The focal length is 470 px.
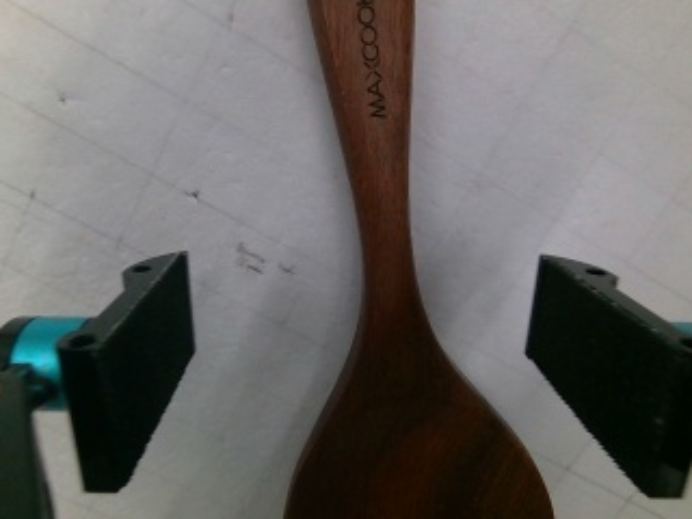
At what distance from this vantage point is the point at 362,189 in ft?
0.316

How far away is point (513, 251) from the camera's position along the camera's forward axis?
0.414 ft

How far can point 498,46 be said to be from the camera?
11.4 cm

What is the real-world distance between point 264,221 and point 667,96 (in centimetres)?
10.4

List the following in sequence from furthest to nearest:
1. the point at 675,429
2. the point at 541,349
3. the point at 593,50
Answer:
the point at 593,50
the point at 541,349
the point at 675,429

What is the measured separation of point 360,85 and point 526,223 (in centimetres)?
6.1

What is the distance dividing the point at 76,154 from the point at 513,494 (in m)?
0.133

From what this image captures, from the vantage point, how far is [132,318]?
0.069 meters

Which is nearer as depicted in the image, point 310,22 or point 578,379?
point 578,379

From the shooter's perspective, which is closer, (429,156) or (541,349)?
(541,349)

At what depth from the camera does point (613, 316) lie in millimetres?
74

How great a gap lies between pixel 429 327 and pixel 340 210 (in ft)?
0.123

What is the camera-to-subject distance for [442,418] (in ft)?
0.346

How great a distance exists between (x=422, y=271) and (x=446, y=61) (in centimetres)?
5.2

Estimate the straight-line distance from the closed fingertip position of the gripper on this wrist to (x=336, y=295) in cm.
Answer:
1.2

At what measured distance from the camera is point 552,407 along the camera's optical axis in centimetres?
13.9

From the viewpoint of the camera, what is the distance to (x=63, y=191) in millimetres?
112

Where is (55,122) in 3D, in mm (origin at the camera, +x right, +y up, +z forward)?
(-70, 33, 108)

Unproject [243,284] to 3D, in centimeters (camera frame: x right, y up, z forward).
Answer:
(-2.7, -0.7, 12.2)

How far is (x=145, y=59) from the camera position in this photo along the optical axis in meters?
0.107

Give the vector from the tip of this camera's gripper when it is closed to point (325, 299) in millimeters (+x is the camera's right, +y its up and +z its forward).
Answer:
(-8, -3, 11)

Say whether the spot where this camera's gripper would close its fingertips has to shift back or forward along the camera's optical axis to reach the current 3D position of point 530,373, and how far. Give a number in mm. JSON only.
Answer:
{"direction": "forward", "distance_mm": 22}

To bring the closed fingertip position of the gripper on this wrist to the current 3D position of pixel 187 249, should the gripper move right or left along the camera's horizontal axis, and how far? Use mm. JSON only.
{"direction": "left", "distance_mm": 43}

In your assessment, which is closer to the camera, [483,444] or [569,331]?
[569,331]

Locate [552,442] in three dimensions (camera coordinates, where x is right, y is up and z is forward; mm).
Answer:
(61, -54, 142)

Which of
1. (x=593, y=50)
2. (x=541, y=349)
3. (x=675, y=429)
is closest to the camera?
(x=675, y=429)

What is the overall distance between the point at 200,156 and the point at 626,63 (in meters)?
0.106
